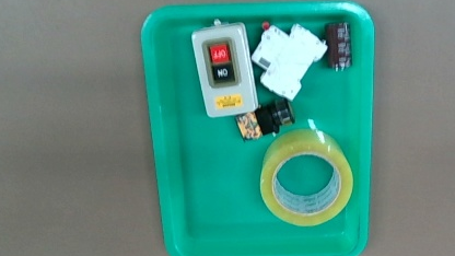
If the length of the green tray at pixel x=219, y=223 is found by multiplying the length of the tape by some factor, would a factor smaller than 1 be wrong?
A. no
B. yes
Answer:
B.
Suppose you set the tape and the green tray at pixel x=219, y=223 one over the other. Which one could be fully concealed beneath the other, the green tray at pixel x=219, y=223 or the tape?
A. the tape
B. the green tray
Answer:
A.
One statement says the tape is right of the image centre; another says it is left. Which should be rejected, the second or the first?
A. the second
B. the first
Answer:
A.
